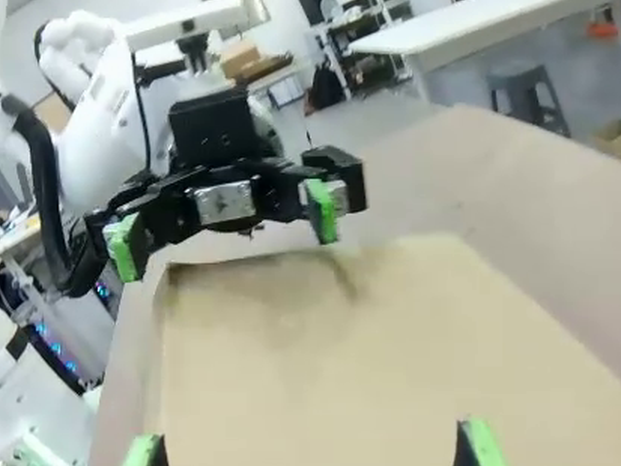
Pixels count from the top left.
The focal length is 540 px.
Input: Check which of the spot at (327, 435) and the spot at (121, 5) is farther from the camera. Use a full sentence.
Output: In terms of distance to the camera, between the spot at (327, 435) and the spot at (121, 5) the larger belongs to the spot at (121, 5).
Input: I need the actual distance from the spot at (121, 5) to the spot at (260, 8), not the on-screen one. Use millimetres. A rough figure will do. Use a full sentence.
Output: The estimated distance from the spot at (260, 8) to the spot at (121, 5) is 1489 mm.
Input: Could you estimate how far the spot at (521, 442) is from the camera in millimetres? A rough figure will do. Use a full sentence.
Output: Measured from the camera, the spot at (521, 442) is 172 mm away.
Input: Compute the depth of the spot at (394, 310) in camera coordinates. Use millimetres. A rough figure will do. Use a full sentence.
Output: From the viewpoint of this photo, the spot at (394, 310) is 269 mm away.
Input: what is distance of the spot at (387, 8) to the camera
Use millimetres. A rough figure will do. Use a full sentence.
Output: Looking through the camera, the spot at (387, 8) is about 4424 mm away.
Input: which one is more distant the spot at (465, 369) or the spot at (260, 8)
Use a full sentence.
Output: Checking the spot at (465, 369) against the spot at (260, 8), the farther from the camera turns out to be the spot at (260, 8).
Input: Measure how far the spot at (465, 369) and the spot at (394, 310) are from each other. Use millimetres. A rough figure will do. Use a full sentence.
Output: The 3D distance between the spot at (465, 369) and the spot at (394, 310) comes to 60 mm.
